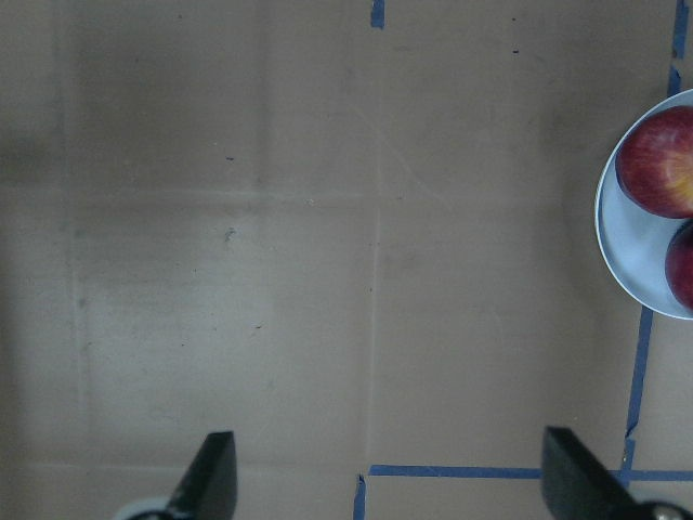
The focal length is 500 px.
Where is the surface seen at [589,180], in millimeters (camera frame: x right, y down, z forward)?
(194, -65, 403)

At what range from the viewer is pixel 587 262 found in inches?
16.32

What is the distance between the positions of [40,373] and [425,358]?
32.9 cm

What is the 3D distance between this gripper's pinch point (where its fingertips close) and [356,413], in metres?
0.286

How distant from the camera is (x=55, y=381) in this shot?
1.411 feet

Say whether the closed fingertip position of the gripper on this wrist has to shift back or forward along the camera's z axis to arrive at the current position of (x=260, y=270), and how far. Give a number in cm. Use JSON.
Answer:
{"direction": "forward", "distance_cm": 25.5}

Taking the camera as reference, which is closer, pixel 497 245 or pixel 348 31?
pixel 348 31

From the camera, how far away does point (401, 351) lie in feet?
1.403

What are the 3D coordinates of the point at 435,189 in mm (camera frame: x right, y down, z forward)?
(71, -59, 405)

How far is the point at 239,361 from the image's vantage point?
0.429m

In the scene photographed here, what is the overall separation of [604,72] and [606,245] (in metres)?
0.135

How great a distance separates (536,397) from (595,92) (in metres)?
0.255

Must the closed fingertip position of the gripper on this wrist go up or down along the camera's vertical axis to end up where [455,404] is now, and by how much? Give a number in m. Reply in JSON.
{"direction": "down", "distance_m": 0.066}

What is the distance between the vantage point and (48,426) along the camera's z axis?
17.17 inches

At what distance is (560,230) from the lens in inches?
16.15

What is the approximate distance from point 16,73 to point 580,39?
439mm

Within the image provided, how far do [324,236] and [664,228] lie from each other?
10.78 inches

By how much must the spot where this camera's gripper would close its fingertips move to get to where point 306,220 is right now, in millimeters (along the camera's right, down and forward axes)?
(-45, -91, 249)

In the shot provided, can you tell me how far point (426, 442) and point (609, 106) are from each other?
316mm

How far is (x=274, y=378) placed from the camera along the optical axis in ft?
1.415

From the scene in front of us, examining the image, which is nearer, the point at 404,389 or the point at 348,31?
the point at 348,31

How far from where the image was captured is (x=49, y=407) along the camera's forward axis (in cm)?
43.4

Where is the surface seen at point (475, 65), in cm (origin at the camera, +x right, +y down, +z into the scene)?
(9.9, -15.2, 38.9)

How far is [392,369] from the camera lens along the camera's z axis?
0.430 meters
